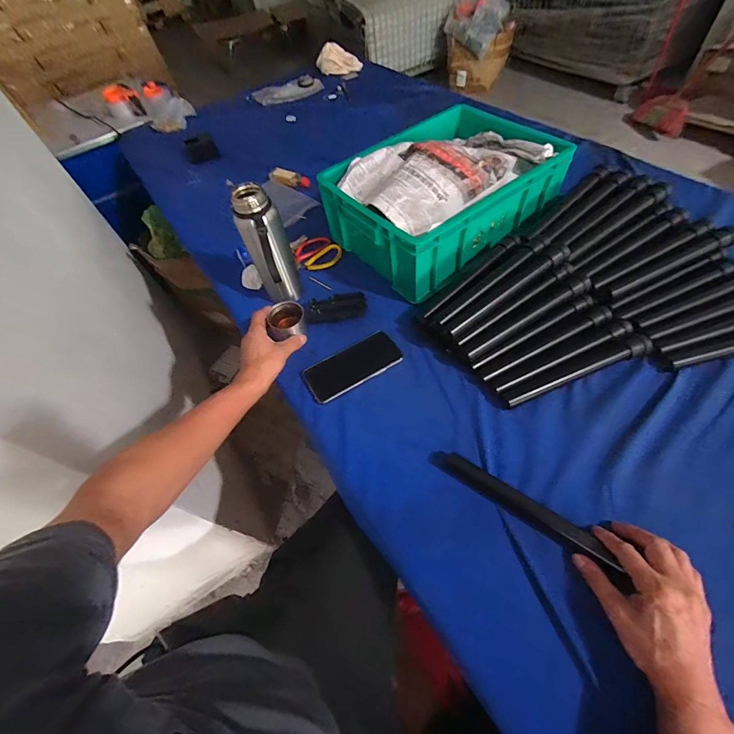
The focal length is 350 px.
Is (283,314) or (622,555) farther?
(283,314)

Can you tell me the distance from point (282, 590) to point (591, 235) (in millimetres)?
766

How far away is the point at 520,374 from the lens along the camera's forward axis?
542 mm

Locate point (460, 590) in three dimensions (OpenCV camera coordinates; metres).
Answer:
(0.115, 0.275, 0.431)

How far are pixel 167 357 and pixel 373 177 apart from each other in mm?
826

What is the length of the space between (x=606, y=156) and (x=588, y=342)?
0.62m

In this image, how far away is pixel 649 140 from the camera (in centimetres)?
198.6

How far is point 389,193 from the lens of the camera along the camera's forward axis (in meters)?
0.60

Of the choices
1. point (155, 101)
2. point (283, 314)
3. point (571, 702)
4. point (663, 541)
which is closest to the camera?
point (571, 702)

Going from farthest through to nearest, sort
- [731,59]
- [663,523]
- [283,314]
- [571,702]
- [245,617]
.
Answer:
[731,59] > [283,314] > [245,617] > [663,523] > [571,702]

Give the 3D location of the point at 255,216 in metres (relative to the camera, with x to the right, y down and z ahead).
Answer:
(-0.176, -0.239, 0.555)

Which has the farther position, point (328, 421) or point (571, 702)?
point (328, 421)

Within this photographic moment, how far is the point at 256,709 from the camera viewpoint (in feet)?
1.04

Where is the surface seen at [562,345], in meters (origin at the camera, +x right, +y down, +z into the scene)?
(0.311, -0.034, 0.557)

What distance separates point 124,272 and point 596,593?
144.3cm

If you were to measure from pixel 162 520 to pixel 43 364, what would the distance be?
0.34m

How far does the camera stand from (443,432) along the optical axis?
519 mm

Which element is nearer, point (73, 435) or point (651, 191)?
point (73, 435)

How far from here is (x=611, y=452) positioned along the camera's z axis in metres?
0.47

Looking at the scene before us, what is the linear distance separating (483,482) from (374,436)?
166 mm

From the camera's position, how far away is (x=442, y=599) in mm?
431

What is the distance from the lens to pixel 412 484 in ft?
1.61

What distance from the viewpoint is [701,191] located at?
74.0 cm
